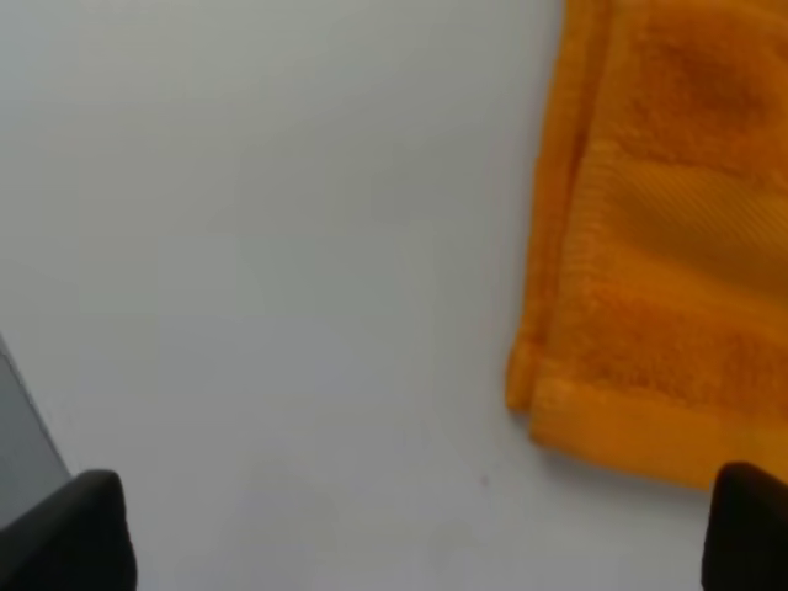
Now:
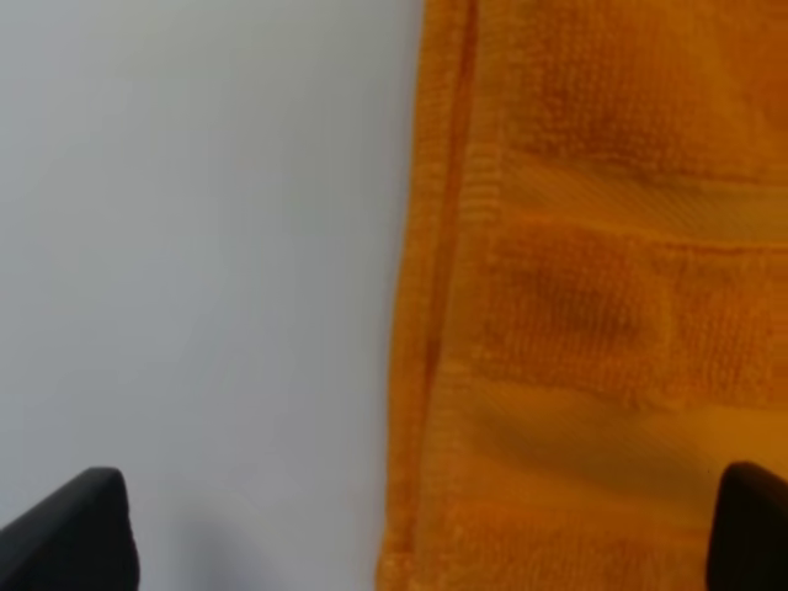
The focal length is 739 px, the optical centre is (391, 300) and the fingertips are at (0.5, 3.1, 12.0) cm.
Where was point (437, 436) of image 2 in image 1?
[580, 216]
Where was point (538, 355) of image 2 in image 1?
[679, 133]
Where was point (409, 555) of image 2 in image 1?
[539, 347]
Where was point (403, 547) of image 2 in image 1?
[535, 337]
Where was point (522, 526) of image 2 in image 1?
[651, 308]
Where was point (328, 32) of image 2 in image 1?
out of view
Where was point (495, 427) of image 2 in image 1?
[631, 212]
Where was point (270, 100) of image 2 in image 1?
out of view
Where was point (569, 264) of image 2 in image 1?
[707, 38]
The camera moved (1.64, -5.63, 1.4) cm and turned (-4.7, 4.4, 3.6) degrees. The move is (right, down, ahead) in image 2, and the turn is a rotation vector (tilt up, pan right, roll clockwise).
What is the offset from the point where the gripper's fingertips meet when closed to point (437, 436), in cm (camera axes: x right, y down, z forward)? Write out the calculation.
Same point in image 1: (580, 216)
Lens distortion: small
With the camera's turn undone = (580, 216) rotated by (4.7, -4.4, -3.6) degrees = (515, 146)
Parallax in y = 146 - 436 = -290 px
Pixels from centre = 146 - 300 = -154 px
Depth = (focal length * move down - pixels from centre * move ahead) / parallax = (739 * (-5.63) - (-154) * 1.4) / (-290) = (-4160.57 - (-215.6)) / (-290) = -3944.97 / (-290) = 13.6 cm
Right of the camera = (x - centre x) * depth / focal length = (437 - 391) * 13.6 / 739 = 0.8 cm
Down from the camera = (y - centre y) * depth / focal length = (436 - 300) * 13.6 / 739 = 2.5 cm
Offset = (right, down, depth) - fingertips = (0.8, 2.5, 13.6) - (0.5, 3.1, 12.0) = (0.3, -0.6, 1.6) cm
Would closing now pinch that exact spot? no
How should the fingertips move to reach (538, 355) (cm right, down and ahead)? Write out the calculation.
Same point in image 1: (679, 133)
Lens distortion: small
With the camera's turn undone = (679, 133) rotated by (4.7, -4.4, -3.6) degrees = (608, 57)
Parallax in y = 57 - 355 = -298 px
Pixels from centre = 57 - 300 = -243 px
Depth = (focal length * move down - pixels from centre * move ahead) / parallax = (739 * (-5.63) - (-243) * 1.4) / (-298) = (-4160.57 - (-340.2)) / (-298) = -3820.37 / (-298) = 12.8 cm
Right of the camera = (x - centre x) * depth / focal length = (538 - 391) * 12.8 / 739 = 2.5 cm
Down from the camera = (y - centre y) * depth / focal length = (355 - 300) * 12.8 / 739 = 1.0 cm
Offset = (right, down, depth) - fingertips = (2.5, 1.0, 12.8) - (0.5, 3.1, 12.0) = (2.0, -2.1, 0.8) cm
Would closing now pinch that exact spot? no
